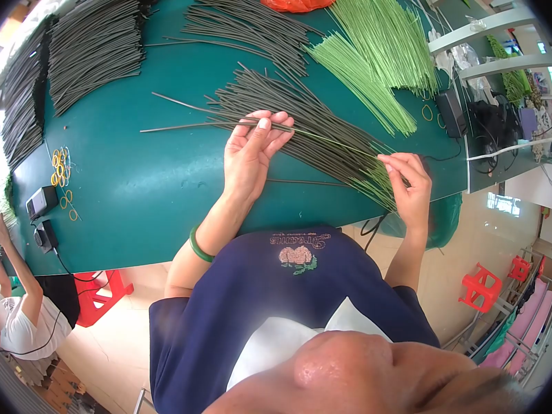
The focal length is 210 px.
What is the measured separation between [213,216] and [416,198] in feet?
1.050

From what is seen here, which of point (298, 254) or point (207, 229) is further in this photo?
point (207, 229)

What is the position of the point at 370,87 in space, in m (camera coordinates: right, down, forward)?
(0.203, -0.254, 0.367)

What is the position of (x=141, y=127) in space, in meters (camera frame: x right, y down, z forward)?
(-0.254, -0.151, 0.324)

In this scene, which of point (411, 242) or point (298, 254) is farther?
point (411, 242)

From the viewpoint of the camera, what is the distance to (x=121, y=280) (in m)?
0.931

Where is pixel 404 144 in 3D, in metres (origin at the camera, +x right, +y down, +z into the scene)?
(0.292, -0.143, 0.403)

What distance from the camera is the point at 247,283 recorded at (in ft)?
0.773

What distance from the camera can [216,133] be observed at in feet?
1.181

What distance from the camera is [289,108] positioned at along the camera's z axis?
343 mm

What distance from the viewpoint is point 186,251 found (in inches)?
13.33

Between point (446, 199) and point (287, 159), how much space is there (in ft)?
2.276

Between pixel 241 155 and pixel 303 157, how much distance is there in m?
0.136

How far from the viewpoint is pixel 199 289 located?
0.240m

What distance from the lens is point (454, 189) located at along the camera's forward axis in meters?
0.443

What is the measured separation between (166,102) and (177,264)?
11.79 inches

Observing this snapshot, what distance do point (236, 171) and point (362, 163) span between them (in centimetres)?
23.8

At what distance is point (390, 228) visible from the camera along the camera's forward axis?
2.312 ft

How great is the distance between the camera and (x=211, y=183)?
1.223 feet

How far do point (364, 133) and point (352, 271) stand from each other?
0.262 metres
